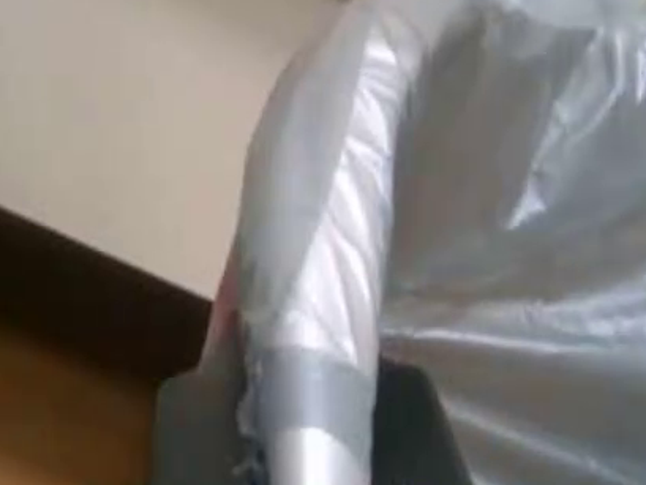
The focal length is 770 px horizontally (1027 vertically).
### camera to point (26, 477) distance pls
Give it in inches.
roughly 21.3 in

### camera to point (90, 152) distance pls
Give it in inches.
roughly 14.2 in

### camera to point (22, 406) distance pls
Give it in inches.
roughly 22.9 in

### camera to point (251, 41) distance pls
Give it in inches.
roughly 13.8 in

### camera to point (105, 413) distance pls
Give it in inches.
roughly 24.5 in

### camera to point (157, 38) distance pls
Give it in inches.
roughly 13.5 in

